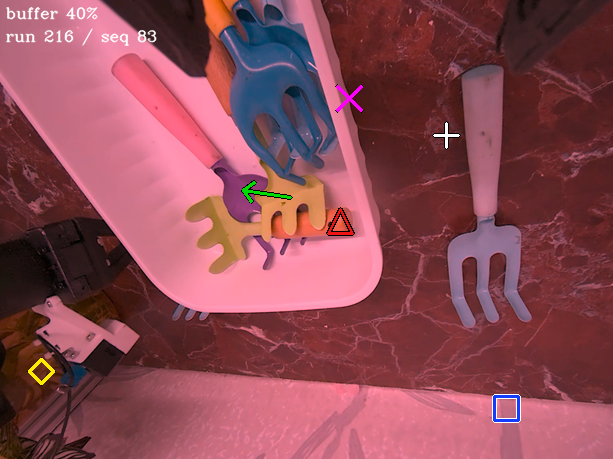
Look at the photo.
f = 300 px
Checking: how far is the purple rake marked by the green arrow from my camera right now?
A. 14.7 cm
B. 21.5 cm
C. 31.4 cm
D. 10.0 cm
C
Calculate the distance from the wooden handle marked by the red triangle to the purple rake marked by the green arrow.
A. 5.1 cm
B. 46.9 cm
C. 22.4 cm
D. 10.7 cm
D
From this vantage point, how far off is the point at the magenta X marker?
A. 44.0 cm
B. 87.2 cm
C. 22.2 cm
C
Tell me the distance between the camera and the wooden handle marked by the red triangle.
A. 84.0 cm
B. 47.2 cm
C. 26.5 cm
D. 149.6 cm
C
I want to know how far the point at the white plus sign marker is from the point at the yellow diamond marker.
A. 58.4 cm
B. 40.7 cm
A
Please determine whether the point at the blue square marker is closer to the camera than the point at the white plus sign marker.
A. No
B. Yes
A
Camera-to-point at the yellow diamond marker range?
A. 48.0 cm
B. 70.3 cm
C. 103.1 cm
A
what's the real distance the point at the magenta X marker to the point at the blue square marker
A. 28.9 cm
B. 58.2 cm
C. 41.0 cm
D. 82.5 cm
C
